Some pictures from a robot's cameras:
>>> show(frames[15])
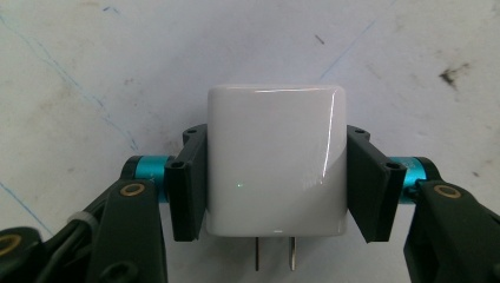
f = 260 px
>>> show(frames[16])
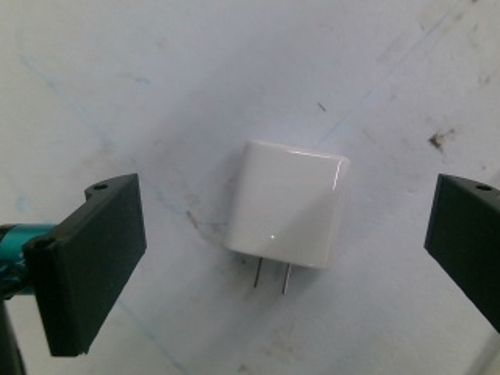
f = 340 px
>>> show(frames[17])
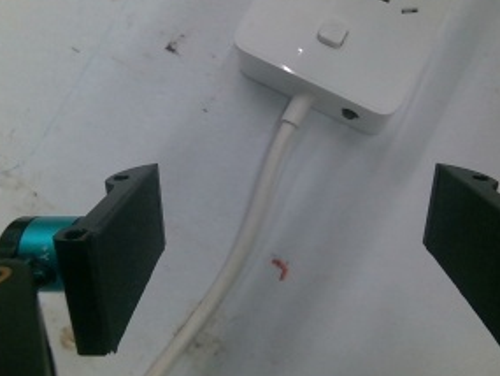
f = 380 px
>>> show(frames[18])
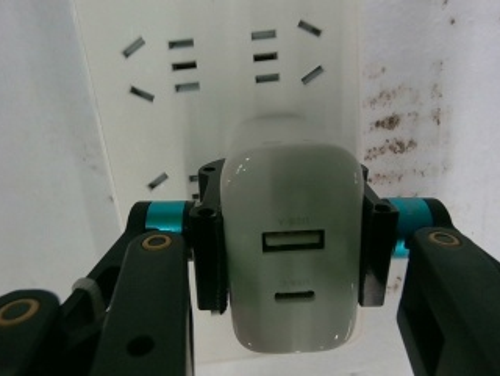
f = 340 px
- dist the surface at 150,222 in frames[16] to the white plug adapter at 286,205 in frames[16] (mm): 74
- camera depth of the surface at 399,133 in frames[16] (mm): 166
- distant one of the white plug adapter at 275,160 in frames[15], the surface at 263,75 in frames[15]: surface at 263,75 in frames[15]
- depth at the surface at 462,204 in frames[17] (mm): 94
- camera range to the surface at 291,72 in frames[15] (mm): 113
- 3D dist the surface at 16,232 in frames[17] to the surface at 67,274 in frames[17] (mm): 19
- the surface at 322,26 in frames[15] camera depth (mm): 114
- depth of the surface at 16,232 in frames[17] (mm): 83
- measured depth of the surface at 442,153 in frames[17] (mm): 192
